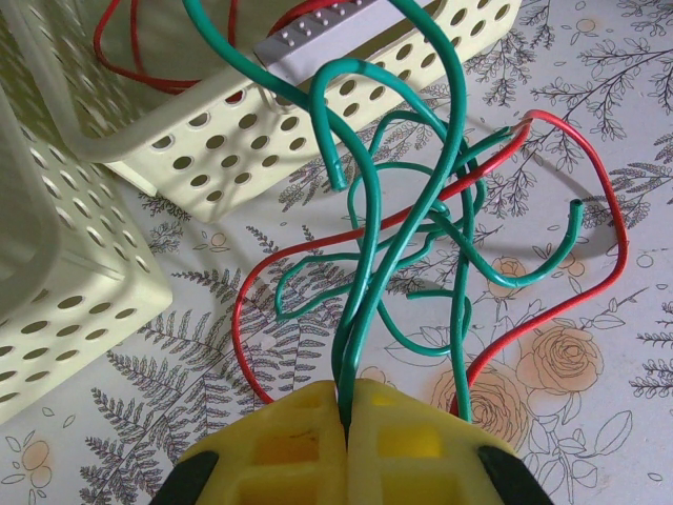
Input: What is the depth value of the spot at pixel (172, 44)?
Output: Approximately 0.24 m.
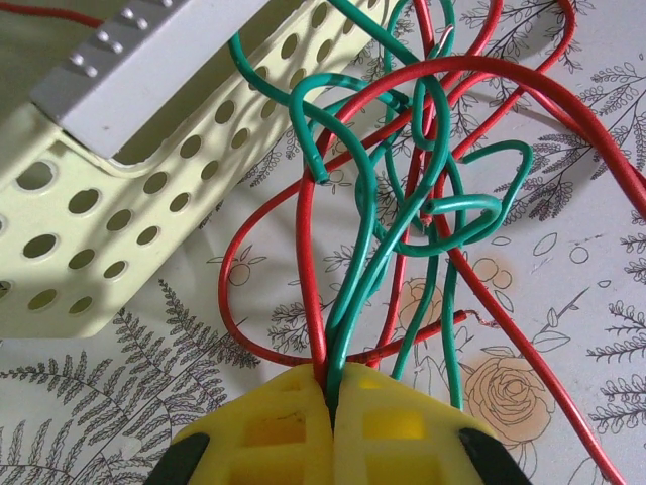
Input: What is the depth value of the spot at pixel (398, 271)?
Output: Approximately 0.13 m.
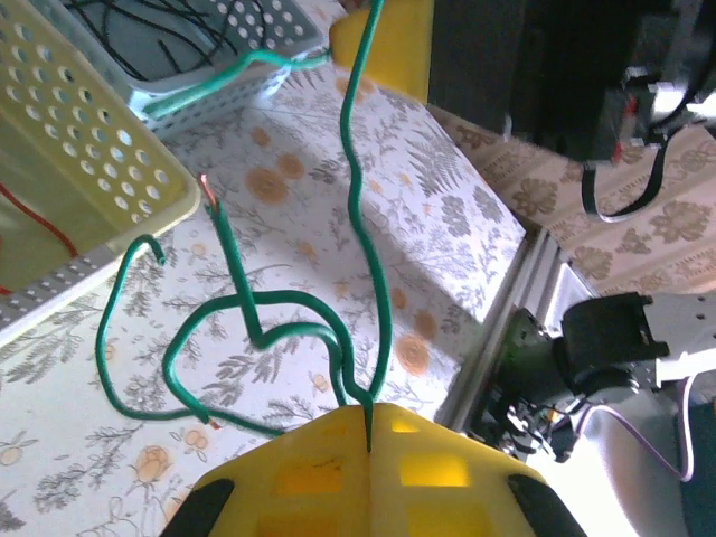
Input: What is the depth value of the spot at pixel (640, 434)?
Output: Approximately 0.58 m.
